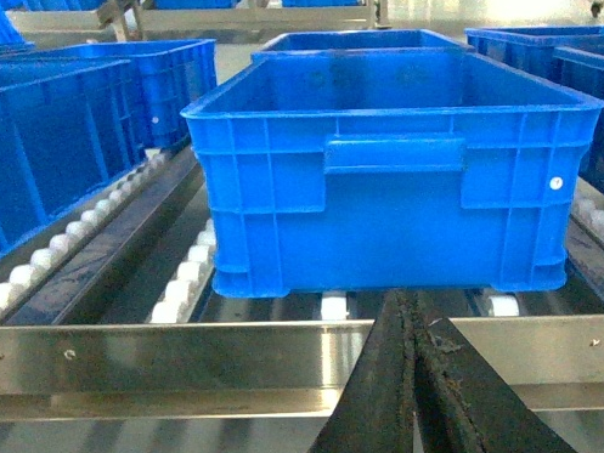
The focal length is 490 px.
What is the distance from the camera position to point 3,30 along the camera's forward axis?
3.752ft

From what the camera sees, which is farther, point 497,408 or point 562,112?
point 562,112

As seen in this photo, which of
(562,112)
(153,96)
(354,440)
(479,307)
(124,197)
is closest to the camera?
(354,440)

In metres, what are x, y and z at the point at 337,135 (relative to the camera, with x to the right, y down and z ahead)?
(0.026, -0.066, 0.350)

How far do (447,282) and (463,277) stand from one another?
0.046ft

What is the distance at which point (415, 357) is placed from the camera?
0.078 m

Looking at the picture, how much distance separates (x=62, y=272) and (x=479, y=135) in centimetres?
37.5

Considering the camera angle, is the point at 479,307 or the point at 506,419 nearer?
the point at 506,419

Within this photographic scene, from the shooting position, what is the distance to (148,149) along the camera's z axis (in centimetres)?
89.4

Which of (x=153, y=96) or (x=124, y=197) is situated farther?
(x=153, y=96)

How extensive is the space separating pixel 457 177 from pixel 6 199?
1.503ft

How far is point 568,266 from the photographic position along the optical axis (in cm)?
41.3

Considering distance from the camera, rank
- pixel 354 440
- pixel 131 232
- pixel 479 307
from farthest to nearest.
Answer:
pixel 131 232, pixel 479 307, pixel 354 440

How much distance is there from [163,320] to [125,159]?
42.0 centimetres

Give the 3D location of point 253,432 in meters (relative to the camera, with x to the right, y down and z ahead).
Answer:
(-0.067, 0.290, 0.685)

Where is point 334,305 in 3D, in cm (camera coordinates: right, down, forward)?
(2.9, 6.7, 41.5)

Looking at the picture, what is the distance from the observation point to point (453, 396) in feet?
0.224

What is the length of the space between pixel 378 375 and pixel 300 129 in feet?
0.968

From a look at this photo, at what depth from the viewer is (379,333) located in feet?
0.273

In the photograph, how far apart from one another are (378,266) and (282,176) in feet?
0.365

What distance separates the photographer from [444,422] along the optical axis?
69 millimetres

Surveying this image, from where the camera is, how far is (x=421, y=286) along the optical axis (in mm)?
412

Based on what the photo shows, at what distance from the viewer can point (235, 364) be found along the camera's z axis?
374 mm
